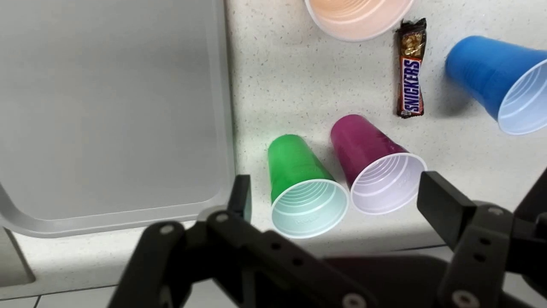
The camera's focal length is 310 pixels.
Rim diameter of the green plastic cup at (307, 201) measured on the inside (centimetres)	8.5 centimeters
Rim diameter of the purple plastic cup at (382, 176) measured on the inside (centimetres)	8.7 centimeters
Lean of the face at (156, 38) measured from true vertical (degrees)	90°
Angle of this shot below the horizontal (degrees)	53°
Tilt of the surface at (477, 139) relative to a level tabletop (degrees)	0°
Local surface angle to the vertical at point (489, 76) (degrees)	9°
